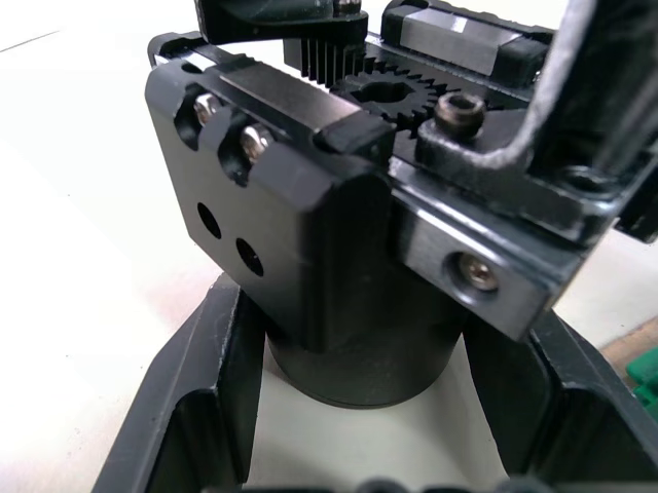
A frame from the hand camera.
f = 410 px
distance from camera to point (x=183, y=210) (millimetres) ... 66
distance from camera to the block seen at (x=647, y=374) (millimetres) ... 87
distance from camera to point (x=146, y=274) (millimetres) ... 112
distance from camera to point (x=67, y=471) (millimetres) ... 80
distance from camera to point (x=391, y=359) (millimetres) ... 76
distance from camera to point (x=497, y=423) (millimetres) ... 74
